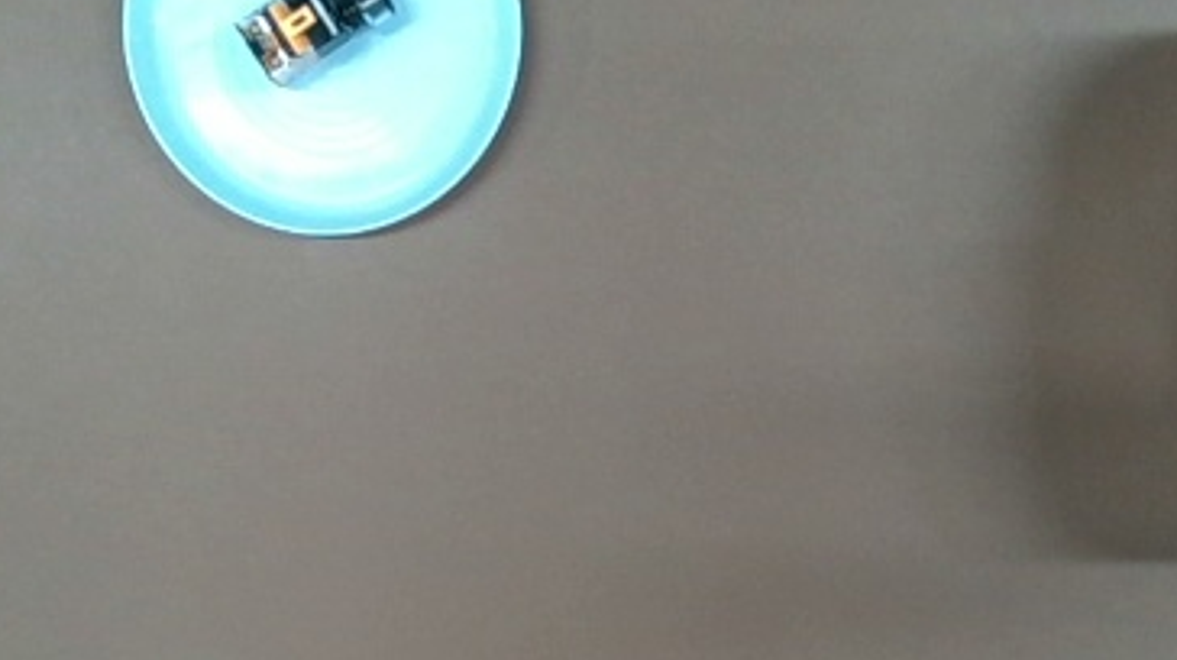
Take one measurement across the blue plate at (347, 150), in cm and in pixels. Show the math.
Physical size: about 18.5 cm
Edges: (124, 27), (522, 27)
Size in the image = 522 - 124 = 398 px
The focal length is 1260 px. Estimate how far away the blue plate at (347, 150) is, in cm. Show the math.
Distance = focal length * physical size / size in the image = 1260 * 18.5 / 398 = 58.6 cm
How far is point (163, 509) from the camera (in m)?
0.64
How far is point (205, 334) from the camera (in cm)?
62.2
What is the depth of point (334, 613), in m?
0.65
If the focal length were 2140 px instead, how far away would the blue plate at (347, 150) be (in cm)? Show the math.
Distance = focal length * physical size / size in the image = 2140 * 18.5 / 398 = 99.5 cm
